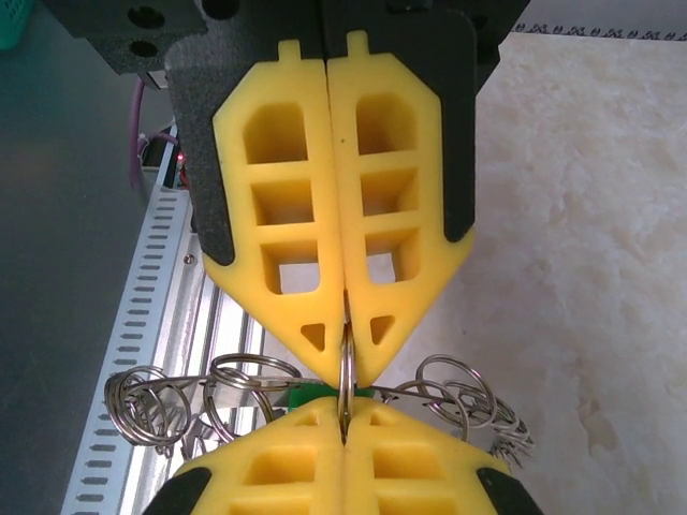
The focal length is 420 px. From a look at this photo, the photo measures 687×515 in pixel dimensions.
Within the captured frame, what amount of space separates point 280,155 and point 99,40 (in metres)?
0.044

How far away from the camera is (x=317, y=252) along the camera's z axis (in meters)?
0.085

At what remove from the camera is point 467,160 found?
3.05 inches

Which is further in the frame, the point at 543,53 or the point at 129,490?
the point at 543,53

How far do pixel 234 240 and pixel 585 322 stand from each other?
1.290 ft

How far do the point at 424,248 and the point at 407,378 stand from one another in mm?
291

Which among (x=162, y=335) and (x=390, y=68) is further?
(x=162, y=335)

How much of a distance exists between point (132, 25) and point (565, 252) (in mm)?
426

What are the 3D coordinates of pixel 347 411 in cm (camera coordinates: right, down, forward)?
(0.1, 2.9, 8.2)

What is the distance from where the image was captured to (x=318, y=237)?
0.256 ft

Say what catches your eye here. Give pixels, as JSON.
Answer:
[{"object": "green-headed key", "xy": [308, 396]}, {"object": "keyring", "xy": [346, 378]}]

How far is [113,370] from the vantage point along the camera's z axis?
0.342m

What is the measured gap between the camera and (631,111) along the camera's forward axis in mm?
518

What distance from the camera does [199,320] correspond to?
36.6 cm

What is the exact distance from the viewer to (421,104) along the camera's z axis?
0.074m

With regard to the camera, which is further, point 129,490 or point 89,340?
point 89,340

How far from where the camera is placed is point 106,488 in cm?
30.3

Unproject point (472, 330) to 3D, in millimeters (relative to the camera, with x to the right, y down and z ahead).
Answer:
(114, 61, 374)
